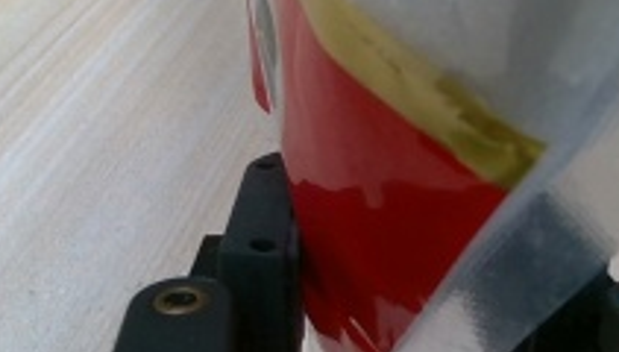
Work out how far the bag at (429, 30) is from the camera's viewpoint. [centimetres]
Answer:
6.7 cm
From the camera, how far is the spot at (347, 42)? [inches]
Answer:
3.0 in
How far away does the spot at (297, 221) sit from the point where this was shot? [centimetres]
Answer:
9.3 cm
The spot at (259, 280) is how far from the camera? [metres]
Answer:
0.081 m
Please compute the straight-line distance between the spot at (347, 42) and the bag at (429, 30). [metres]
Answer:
0.012 m
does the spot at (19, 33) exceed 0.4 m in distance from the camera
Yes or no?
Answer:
no
